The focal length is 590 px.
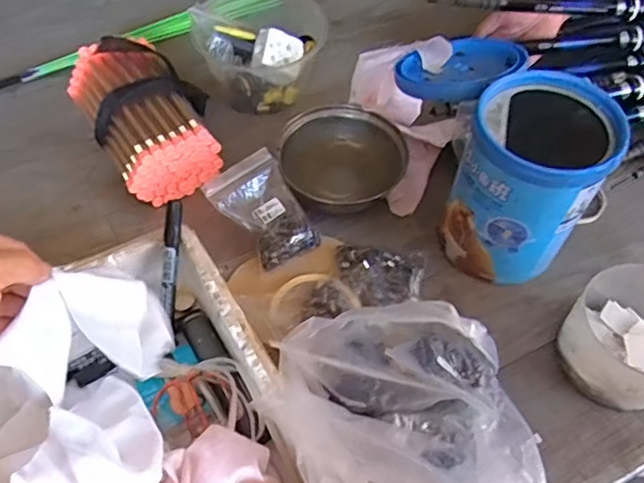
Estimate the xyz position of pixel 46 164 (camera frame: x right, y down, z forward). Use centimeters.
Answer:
(-32.5, -9.0, 68.5)

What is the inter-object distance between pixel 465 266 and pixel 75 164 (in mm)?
460

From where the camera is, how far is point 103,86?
0.679m

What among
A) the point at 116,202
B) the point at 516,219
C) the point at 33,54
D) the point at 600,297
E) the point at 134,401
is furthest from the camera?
the point at 33,54

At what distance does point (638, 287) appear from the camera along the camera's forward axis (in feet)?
1.894

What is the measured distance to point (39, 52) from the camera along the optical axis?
0.847 m

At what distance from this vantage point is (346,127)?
708mm

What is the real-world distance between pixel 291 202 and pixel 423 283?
0.538 ft

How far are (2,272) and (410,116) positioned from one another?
1.773 ft

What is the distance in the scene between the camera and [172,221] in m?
0.520

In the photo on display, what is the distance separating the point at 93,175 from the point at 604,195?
59.3cm

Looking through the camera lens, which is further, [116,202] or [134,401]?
[116,202]

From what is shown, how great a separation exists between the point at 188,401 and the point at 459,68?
42.6cm

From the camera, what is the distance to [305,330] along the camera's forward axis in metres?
0.501

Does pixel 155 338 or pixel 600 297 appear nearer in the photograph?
pixel 155 338

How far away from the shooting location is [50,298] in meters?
0.335

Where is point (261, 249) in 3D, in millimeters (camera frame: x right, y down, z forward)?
(-64, 9, 624)

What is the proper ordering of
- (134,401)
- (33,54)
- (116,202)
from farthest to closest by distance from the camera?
(33,54) > (116,202) > (134,401)

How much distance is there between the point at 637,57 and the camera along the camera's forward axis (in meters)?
0.789

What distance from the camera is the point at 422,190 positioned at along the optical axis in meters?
0.691

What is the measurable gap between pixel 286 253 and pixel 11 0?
0.647 meters

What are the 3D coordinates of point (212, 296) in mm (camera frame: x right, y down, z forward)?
(-93, 47, 494)

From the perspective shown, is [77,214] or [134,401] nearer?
[134,401]
